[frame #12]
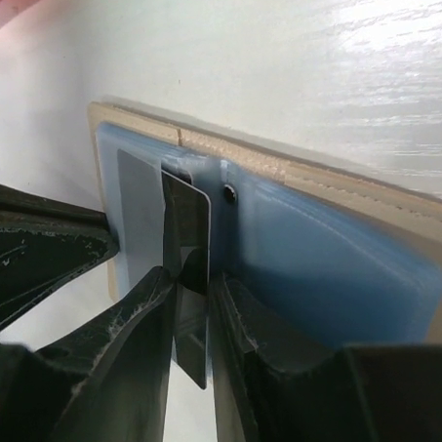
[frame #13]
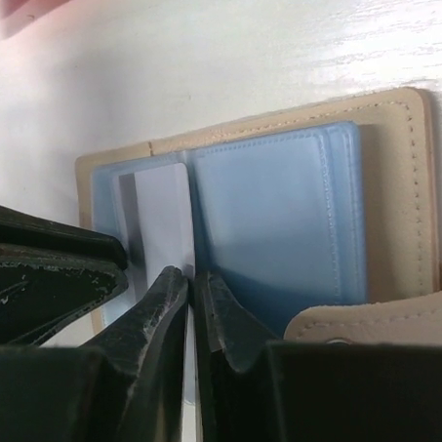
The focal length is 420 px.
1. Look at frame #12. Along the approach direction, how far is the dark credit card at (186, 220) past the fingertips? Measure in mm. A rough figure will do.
13 mm
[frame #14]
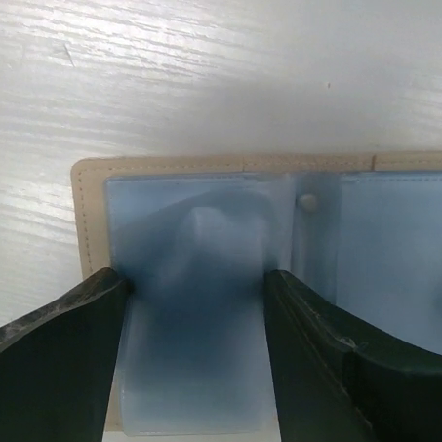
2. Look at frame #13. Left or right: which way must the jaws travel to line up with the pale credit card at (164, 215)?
left
